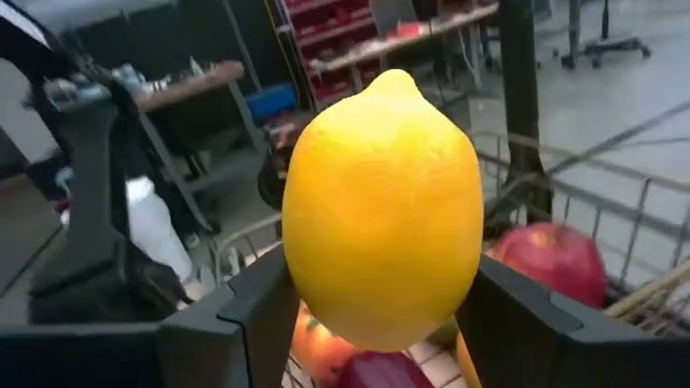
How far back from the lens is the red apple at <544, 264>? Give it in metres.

0.238m

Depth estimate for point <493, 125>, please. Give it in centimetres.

262.4cm

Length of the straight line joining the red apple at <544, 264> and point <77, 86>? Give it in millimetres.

496mm

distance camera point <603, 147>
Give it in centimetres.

204.0cm

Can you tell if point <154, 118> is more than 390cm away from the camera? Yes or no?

No

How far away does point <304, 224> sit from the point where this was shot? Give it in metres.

0.078m

